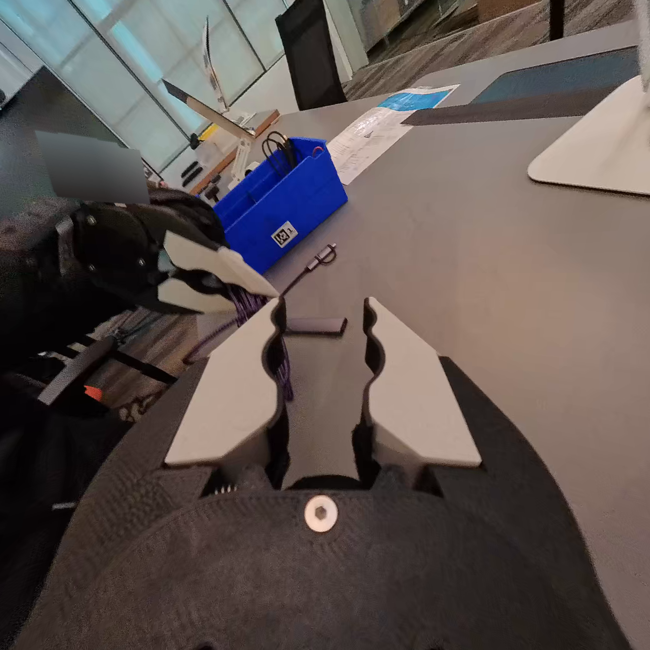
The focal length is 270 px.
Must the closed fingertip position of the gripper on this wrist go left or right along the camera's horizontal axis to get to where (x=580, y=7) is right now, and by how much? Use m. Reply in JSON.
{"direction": "right", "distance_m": 1.669}

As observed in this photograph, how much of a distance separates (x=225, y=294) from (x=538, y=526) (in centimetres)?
24.1

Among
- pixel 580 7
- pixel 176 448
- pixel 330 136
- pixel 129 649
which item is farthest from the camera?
pixel 580 7

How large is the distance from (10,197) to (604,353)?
422.9 cm

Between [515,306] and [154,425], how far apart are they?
258mm

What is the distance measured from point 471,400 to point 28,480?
0.369 meters

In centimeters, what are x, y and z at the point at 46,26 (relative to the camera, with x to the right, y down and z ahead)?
(-312.2, -334.2, 305.4)

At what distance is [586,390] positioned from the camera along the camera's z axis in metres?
0.172

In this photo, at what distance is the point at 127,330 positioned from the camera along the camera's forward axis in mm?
3012

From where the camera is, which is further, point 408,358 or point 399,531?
point 408,358

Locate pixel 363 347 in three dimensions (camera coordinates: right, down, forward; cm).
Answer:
(4.0, 2.4, 28.7)

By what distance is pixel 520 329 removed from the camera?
214mm

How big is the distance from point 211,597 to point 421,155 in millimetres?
543

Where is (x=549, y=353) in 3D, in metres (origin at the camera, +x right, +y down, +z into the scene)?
(0.160, 0.020, 0.194)

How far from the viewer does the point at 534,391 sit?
187 millimetres

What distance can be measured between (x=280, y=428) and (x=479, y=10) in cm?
398.3

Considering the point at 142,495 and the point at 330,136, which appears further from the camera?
the point at 330,136

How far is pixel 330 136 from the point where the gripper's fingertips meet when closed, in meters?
0.859

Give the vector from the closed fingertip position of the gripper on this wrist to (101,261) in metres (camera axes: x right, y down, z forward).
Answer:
(-0.182, -0.037, 0.070)

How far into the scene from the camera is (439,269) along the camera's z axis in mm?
292

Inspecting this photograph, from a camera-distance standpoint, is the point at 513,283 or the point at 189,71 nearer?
the point at 513,283

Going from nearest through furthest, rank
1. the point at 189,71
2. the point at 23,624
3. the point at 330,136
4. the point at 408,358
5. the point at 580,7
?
the point at 408,358, the point at 23,624, the point at 330,136, the point at 580,7, the point at 189,71

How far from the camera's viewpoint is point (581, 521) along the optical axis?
0.144 m

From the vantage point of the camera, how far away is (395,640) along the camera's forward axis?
37 millimetres

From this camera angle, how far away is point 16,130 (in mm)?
2440

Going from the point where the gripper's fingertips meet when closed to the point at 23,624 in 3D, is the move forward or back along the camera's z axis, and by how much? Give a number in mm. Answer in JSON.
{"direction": "forward", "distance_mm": 36}

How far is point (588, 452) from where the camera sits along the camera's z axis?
157mm
